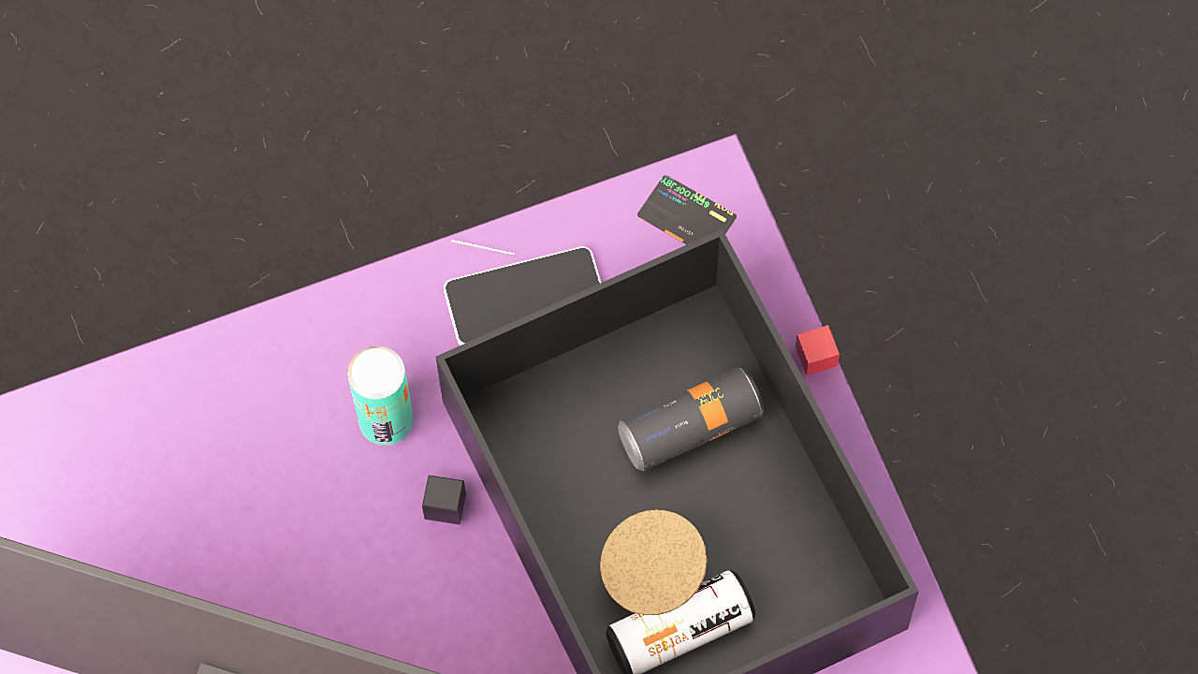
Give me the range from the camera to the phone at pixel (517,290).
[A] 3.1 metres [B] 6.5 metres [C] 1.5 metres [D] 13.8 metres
A
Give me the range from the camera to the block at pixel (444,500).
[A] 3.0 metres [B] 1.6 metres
A
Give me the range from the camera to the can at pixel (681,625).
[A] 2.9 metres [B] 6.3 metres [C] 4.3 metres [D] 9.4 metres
A
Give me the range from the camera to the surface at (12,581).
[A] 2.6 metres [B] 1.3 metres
A
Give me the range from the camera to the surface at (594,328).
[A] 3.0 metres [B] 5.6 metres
A
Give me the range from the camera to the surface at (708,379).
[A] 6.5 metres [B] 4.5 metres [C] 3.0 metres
C
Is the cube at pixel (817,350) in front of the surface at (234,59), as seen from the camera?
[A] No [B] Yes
B
